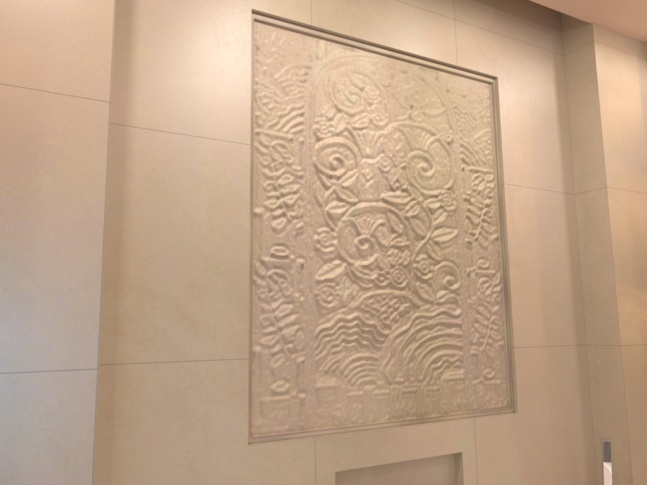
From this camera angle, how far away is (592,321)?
2310mm

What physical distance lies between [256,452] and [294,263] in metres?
0.57

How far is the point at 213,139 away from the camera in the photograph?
1651 mm

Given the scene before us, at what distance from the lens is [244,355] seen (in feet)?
5.28

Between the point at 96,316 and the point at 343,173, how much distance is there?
93cm

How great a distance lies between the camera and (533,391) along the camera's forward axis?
214 centimetres

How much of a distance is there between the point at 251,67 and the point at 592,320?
1.69 m

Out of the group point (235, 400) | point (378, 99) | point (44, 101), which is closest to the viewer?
point (44, 101)

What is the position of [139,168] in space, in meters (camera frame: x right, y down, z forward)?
(-0.50, -0.20, 1.54)

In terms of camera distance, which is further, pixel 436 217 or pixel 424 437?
pixel 436 217

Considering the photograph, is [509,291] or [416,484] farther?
[509,291]

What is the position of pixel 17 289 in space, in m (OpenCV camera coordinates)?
(-0.67, 0.10, 1.22)

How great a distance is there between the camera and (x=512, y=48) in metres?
2.35

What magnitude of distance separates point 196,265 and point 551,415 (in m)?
1.51

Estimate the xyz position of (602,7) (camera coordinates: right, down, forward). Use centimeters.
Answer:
(114, -96, 228)

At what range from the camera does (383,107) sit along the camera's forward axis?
6.59 feet

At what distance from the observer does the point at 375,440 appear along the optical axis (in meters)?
1.78

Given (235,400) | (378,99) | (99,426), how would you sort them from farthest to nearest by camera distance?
(378,99)
(235,400)
(99,426)

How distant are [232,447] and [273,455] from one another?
0.13 metres

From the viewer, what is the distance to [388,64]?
6.72 ft

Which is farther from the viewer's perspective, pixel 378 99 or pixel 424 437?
pixel 378 99

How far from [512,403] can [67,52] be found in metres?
1.86

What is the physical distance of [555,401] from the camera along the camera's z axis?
220cm
